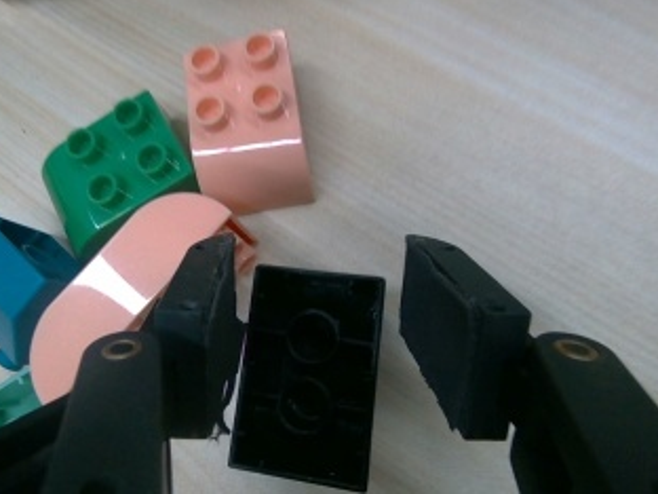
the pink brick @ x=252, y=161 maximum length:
4.9 centimetres
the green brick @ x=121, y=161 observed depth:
13.3 centimetres
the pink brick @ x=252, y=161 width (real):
3.0 centimetres
